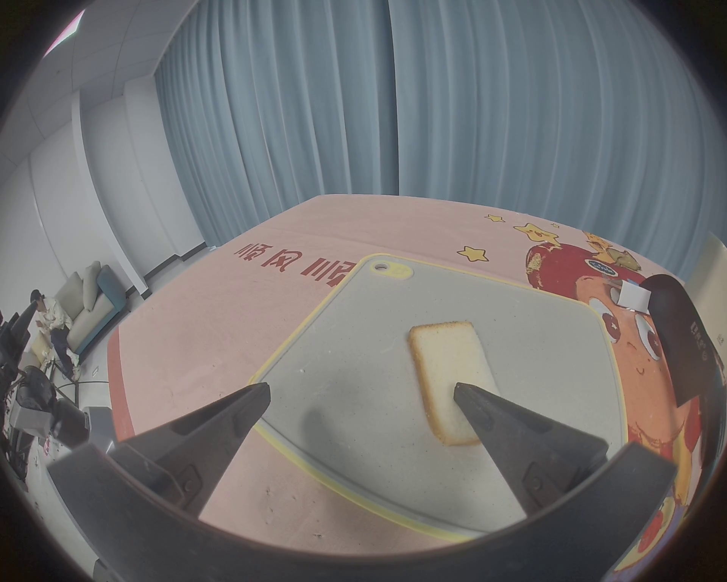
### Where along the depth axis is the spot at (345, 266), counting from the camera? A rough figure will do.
about 22 cm

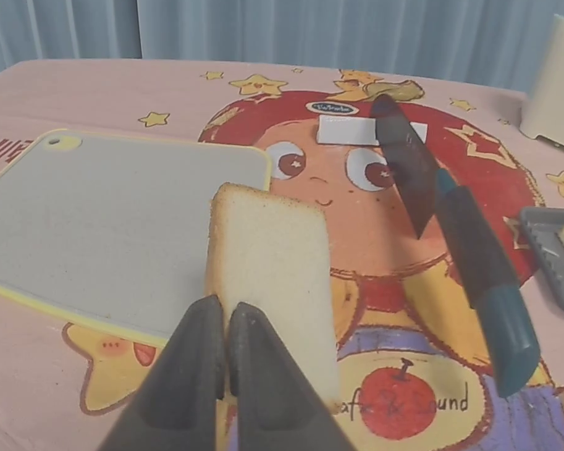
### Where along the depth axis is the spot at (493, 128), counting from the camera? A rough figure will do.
about 39 cm

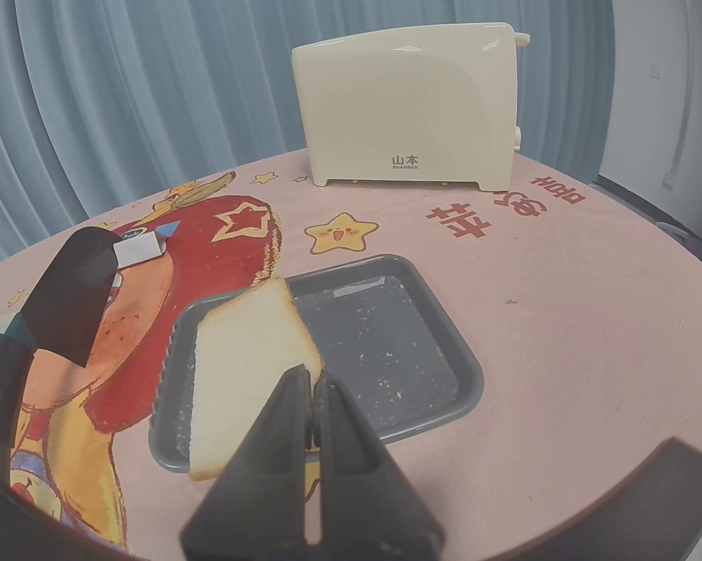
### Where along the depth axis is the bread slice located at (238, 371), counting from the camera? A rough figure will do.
about 10 cm

